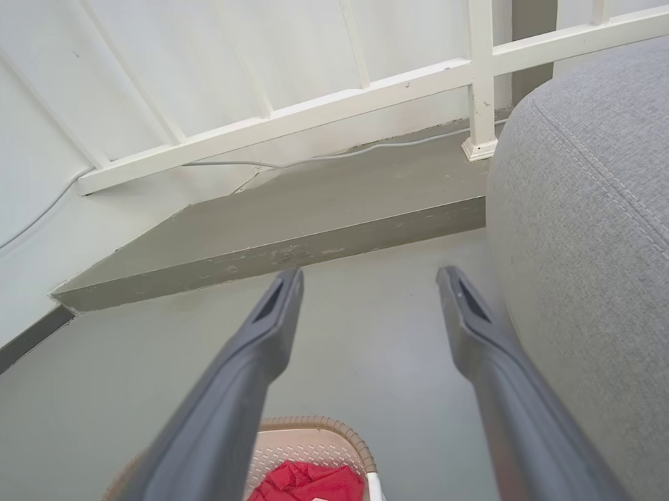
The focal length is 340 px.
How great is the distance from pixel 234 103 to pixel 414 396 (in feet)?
2.51

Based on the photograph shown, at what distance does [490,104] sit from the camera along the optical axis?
0.60 m

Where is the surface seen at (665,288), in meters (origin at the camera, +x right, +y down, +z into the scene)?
(0.152, 0.018, 0.143)

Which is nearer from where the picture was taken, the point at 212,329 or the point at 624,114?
the point at 624,114

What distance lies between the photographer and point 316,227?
66.3cm

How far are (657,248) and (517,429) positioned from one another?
0.516 ft

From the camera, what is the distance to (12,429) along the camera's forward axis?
646 millimetres

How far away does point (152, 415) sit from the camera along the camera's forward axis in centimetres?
56.3

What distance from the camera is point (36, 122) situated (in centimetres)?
67.9

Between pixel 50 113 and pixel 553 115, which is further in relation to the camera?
pixel 50 113

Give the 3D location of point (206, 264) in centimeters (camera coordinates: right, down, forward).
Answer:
(-26.1, 3.0, 71.8)

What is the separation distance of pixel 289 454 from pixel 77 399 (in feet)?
1.73

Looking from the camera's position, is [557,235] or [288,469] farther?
[288,469]

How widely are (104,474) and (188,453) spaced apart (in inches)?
25.06

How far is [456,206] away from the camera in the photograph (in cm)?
58.9

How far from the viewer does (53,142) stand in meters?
0.71

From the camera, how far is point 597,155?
203 mm

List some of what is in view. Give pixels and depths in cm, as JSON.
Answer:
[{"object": "white railing", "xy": [358, 104], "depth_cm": 60.7}, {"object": "low concrete step", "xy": [302, 223], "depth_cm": 68.8}]
